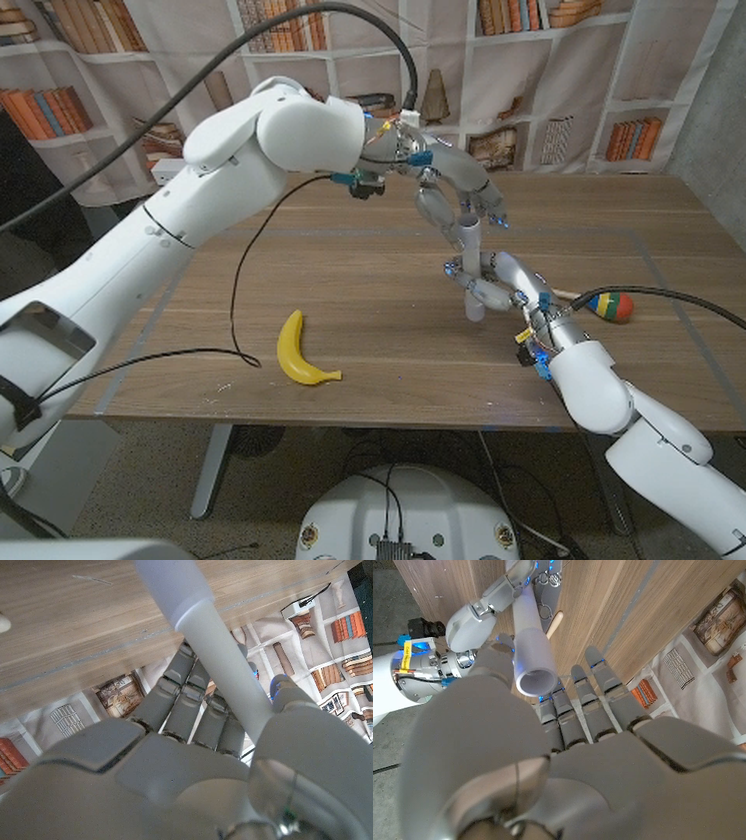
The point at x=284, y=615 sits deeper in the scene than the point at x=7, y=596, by 23.7in.
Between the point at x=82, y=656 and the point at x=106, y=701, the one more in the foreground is the point at x=82, y=656.
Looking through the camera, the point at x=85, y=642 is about 12.3in away.
